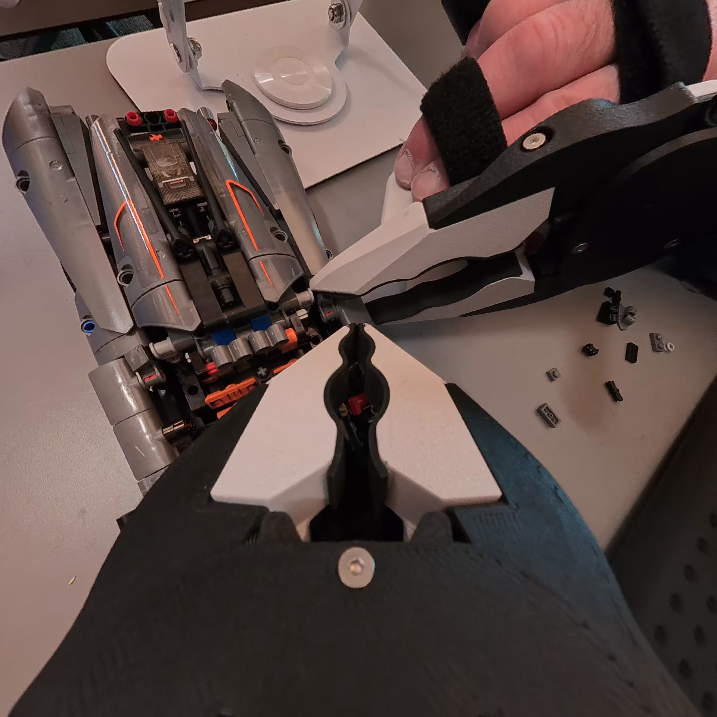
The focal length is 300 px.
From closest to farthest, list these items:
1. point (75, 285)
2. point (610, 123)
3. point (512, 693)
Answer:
point (512, 693) → point (610, 123) → point (75, 285)

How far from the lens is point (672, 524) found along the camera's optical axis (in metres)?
0.194

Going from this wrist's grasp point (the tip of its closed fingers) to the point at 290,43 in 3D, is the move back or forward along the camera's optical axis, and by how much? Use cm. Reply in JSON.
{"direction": "forward", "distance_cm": 10.2}

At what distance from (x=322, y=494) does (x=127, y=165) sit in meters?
0.148

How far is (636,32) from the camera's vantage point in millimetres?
90

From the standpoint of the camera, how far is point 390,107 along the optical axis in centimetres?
26.2

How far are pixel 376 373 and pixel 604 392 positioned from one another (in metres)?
0.232

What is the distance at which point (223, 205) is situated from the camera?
0.429 ft

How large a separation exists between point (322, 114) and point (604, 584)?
1.002 feet

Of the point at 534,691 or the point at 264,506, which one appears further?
the point at 264,506

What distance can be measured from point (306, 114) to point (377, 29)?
0.151 metres

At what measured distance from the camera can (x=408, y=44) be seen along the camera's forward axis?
294mm

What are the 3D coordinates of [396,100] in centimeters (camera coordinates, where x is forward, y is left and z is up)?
(26.6, -3.4, 22.8)

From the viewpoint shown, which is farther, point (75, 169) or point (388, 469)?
point (75, 169)

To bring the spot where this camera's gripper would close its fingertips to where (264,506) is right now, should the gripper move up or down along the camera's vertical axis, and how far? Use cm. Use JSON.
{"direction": "down", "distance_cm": 4.6}

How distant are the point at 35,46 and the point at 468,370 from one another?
0.382 metres

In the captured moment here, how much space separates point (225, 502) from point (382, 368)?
6.0cm

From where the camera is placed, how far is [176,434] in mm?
117

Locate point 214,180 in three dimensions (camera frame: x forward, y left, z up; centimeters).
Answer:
(13.2, 6.3, 7.8)

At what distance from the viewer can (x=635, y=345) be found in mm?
251

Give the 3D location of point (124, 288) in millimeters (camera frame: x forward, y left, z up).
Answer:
(121, 94, 28)

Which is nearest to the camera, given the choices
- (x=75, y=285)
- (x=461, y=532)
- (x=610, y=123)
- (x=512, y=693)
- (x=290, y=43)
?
(x=512, y=693)

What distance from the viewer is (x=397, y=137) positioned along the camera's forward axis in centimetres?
25.5

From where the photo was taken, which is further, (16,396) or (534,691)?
(16,396)

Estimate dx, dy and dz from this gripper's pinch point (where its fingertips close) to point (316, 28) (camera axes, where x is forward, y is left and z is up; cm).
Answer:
(11.3, 3.7, 27.4)

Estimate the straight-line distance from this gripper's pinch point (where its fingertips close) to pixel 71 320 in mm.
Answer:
163

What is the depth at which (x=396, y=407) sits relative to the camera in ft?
0.283
